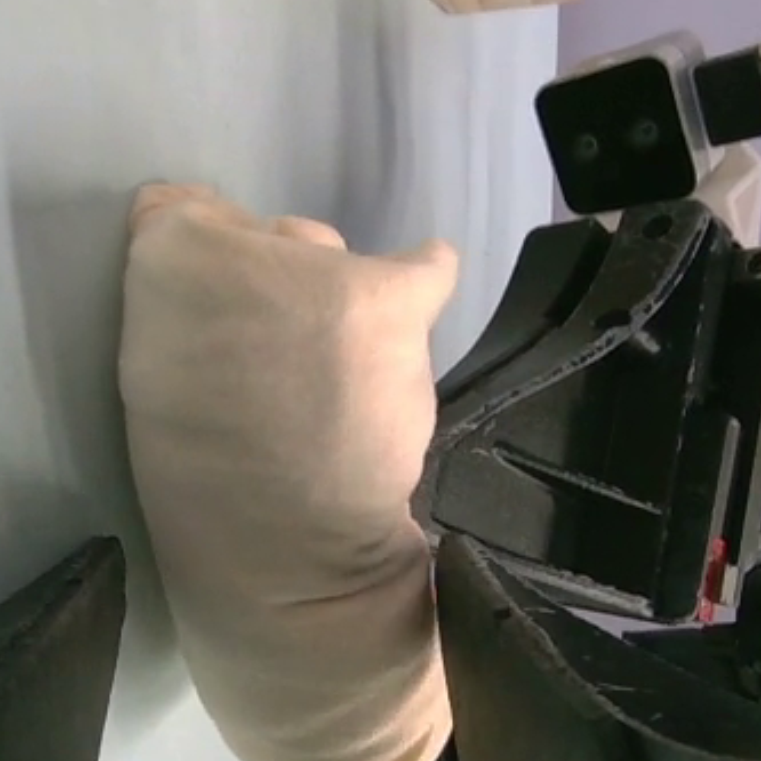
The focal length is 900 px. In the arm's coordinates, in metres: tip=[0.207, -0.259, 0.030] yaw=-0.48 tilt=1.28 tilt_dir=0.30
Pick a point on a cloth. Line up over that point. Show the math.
Cloth: pixel (277, 357)
Going straight down, the gripper lands at: (271, 552)
Offset right in the picture: about -0.014 m
Offset up in the picture: about 0.033 m
Picture right, in the arm's axes = (cos(yaw), sin(yaw)) = (cos(-0.48), sin(-0.48)) = (0.887, -0.462)
Picture up, in the arm's axes = (-sin(yaw), cos(yaw)) = (0.462, 0.887)
Move = offset right * picture right + offset up * picture up = -0.014 * (0.887, -0.462) + 0.033 * (0.462, 0.887) = (0.003, 0.036) m
Target = tip + move = (0.207, -0.259) + (0.003, 0.036) = (0.210, -0.223) m
Length of the move = sqrt(0.003^2 + 0.036^2) = 0.036 m
Lined up already (within 0.02 m)? 0.036 >= 0.02, so no
